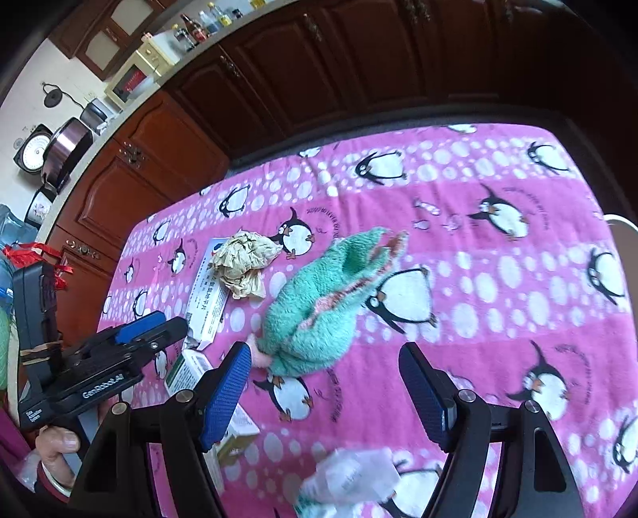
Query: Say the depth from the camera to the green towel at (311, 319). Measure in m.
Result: 0.143
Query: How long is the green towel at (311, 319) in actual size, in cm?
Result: 11.5
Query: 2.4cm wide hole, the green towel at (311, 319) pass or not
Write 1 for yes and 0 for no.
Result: 0
